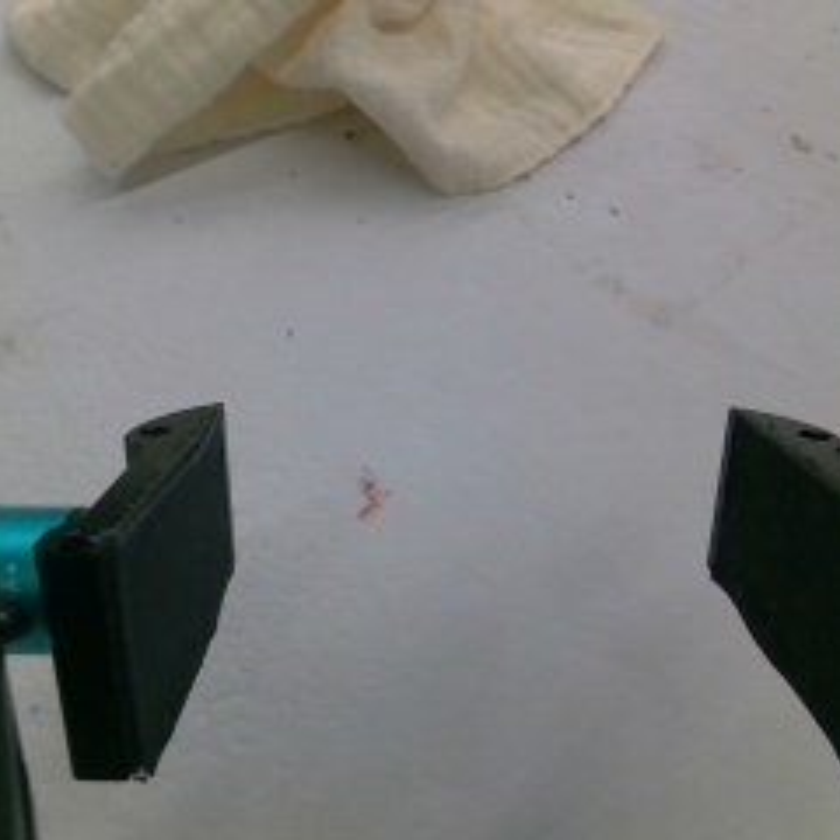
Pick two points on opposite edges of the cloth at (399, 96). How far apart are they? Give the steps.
Physical size ≈ 18.0 cm
Opposite edges: (71, 96), (617, 96)
Apparent size = 617 - 71 = 546 px
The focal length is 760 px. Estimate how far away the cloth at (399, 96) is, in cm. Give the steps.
Distance = focal length · physical size / apparent size = 760 · 18.0 / 546 = 25.1 cm
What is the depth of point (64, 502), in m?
0.172
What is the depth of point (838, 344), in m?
0.199
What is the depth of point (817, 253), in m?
0.220
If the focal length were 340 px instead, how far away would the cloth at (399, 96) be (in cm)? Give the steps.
Distance = focal length · physical size / apparent size = 340 · 18.0 / 546 = 11.2 cm
